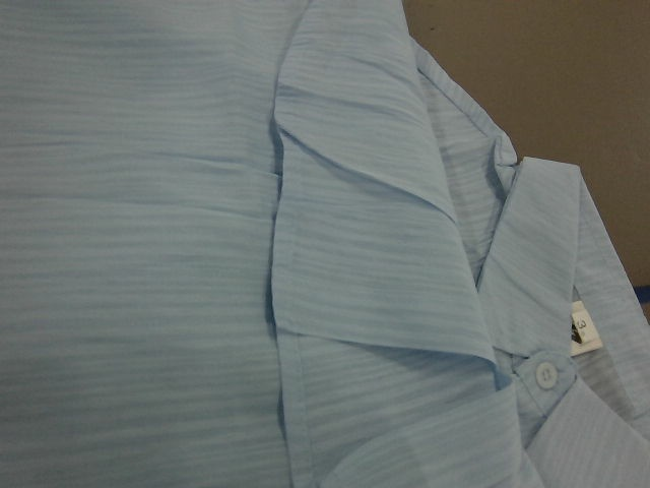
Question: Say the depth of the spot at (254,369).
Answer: Its depth is about 18.4 centimeters.

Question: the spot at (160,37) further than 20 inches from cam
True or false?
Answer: false

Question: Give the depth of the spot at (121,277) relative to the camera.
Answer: It's 18.3 centimeters away.

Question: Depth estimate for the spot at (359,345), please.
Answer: Looks like 20.1 centimeters.

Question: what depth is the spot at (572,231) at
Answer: The depth is 26.8 centimeters.

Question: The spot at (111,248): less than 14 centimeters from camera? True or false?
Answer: false

